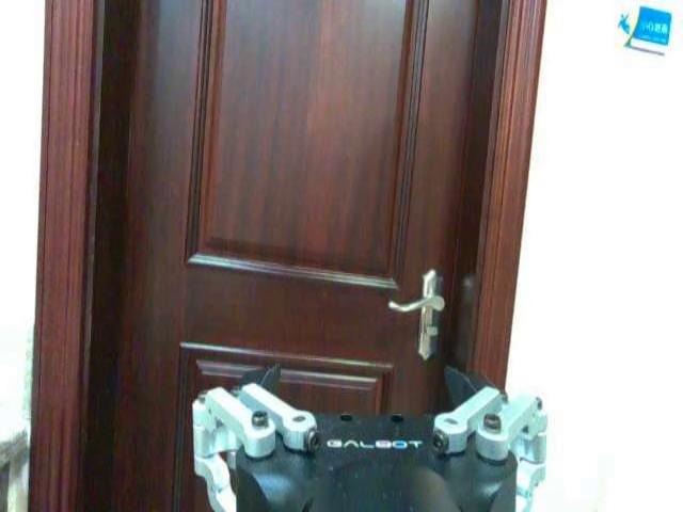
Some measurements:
door handle visible? Return JSON.
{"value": true}
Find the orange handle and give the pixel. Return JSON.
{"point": null}
For the spot at pixel (x=78, y=127) and the spot at pixel (x=212, y=36), whose distance to the camera is larger? Return JSON.
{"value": "spot at pixel (x=212, y=36)"}
